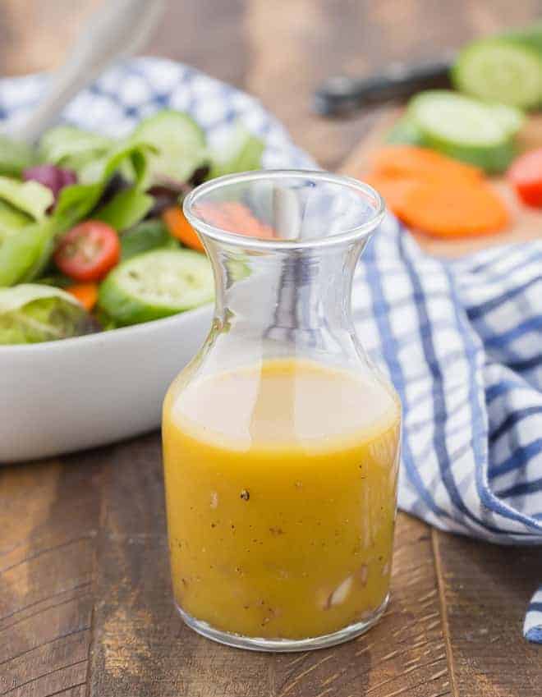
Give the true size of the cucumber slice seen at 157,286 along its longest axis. Around 4.0 cm.
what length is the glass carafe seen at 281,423 Around 13.5 cm.
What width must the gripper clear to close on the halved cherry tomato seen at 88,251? Around 2.3 cm.
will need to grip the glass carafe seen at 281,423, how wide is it Around 6.6 cm.
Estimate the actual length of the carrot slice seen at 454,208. Around 4.7 cm.
